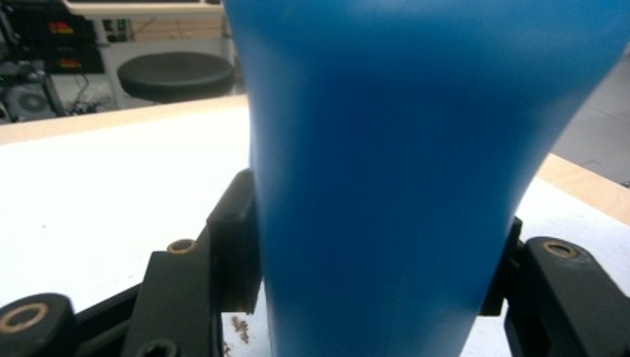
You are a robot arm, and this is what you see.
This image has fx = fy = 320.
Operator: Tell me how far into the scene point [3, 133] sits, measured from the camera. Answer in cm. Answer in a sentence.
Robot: The depth of point [3, 133] is 31.0 cm.
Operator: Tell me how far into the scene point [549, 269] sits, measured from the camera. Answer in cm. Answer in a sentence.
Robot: The depth of point [549, 269] is 6.3 cm.
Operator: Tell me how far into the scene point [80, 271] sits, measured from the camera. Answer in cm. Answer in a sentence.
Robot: The depth of point [80, 271] is 18.5 cm.
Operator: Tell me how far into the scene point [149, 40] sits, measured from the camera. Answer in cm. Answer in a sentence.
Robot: The depth of point [149, 40] is 175.8 cm.
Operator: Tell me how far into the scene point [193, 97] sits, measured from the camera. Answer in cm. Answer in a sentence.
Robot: The depth of point [193, 97] is 89.0 cm.
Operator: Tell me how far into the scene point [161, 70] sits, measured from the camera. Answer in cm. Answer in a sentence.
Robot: The depth of point [161, 70] is 93.4 cm.
